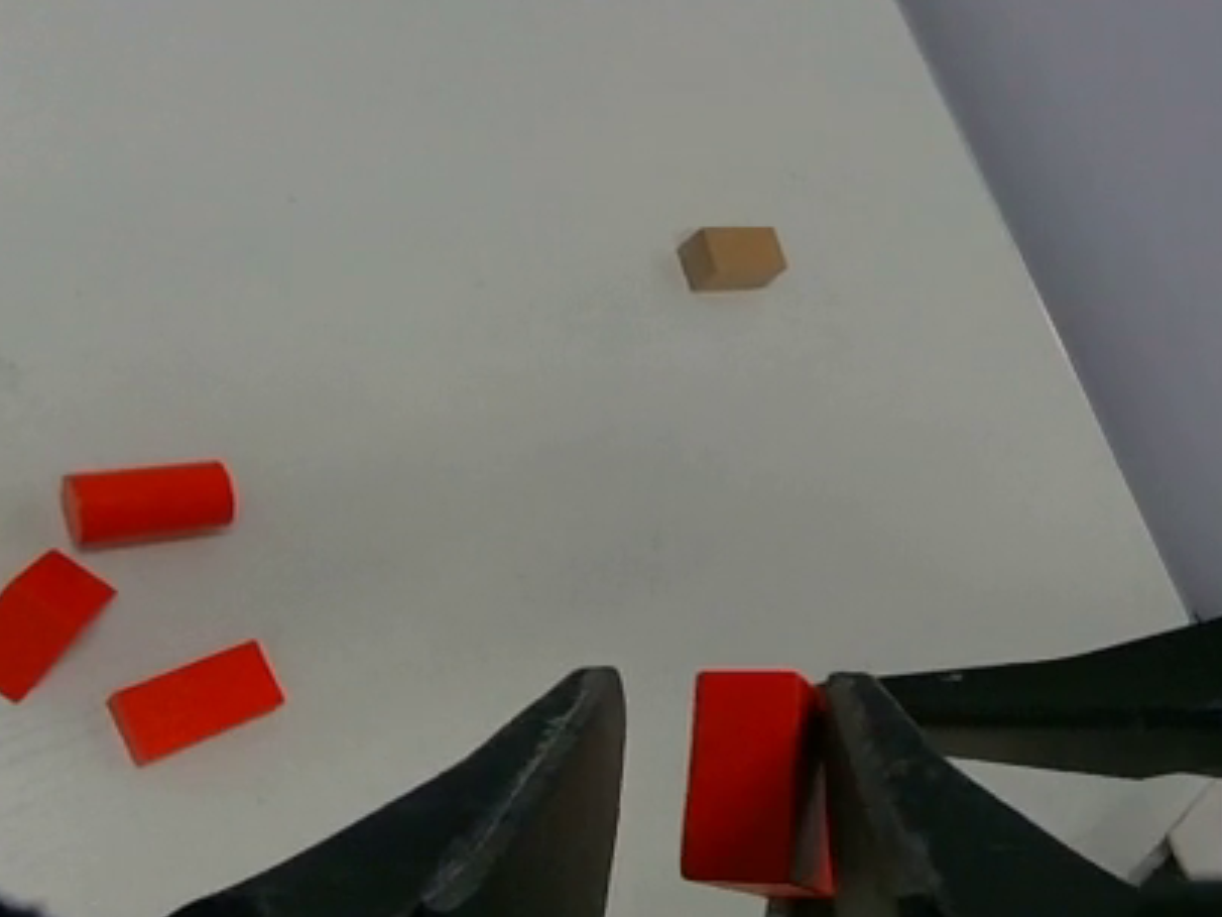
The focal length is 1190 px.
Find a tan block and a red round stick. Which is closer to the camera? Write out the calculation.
Tan block: pixel (721, 255), depth: about 59.5 cm
Red round stick: pixel (149, 503), depth: about 39.8 cm
Compare the depths: 39.8 < 59.5
Closer: red round stick
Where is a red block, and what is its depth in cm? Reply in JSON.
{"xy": [46, 603], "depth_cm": 37.2}
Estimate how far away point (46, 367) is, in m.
0.409
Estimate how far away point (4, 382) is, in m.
0.399
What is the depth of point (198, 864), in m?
0.395
